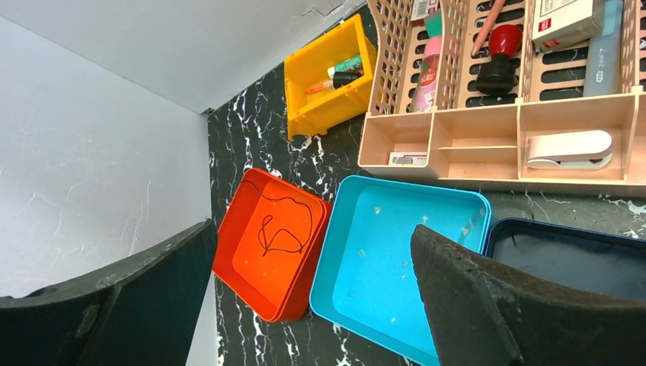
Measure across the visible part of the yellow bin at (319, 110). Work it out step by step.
Physical span ≈ 13.3 cm
Opposite edges: (306, 45), (346, 119)
Apparent span = √((346 − 306)² + (119 − 45)²) = 84 px
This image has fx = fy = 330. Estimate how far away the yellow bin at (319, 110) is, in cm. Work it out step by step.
Distance from the camera = focal length × physical span ÷ apparent span = 330 × 13.3 ÷ 84 = 52.2 cm
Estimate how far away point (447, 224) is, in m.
0.397
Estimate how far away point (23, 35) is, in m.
0.534
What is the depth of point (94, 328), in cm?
6.8
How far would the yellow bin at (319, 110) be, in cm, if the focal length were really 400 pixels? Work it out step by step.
Distance from the camera = focal length × physical span ÷ apparent span = 400 × 13.3 ÷ 84 = 63.3 cm
